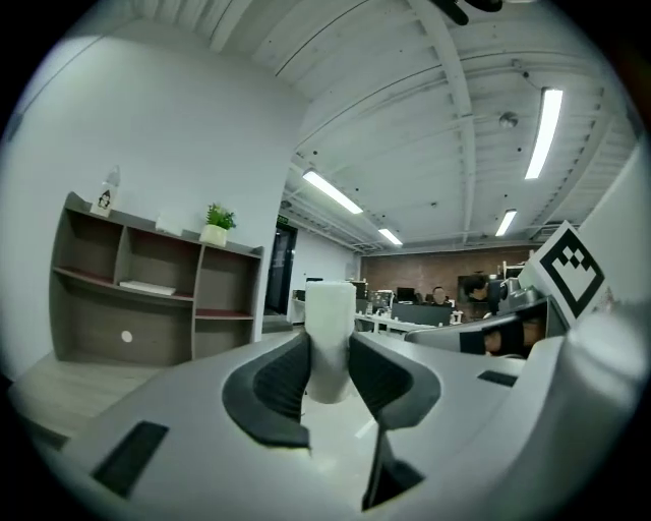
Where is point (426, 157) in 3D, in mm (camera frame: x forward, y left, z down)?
(1474, -1221, -1240)

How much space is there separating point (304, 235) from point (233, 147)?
3304 mm

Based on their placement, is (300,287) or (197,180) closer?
(197,180)

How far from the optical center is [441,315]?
1473 millimetres

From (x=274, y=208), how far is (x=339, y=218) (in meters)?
2.65

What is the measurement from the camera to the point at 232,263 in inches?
23.97

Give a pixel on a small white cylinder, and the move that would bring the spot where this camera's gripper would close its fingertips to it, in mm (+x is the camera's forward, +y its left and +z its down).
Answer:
(329, 336), offset (-10, 6, 1)

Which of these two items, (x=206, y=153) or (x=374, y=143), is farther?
(x=374, y=143)

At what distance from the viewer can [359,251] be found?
5.09m

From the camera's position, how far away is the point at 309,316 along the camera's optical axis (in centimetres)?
10.2

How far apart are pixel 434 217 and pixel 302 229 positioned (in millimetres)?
3039

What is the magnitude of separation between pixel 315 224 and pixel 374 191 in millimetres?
1801

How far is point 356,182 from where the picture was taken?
219.9 centimetres

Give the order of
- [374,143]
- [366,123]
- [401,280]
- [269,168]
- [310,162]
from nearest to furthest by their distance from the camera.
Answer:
[269,168]
[366,123]
[374,143]
[310,162]
[401,280]

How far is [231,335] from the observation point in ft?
1.92

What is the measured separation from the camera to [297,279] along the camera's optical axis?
12.062ft

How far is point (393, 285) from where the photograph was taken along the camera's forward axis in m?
4.45

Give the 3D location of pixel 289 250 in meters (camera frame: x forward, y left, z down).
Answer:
(3.622, 0.889, -0.191)
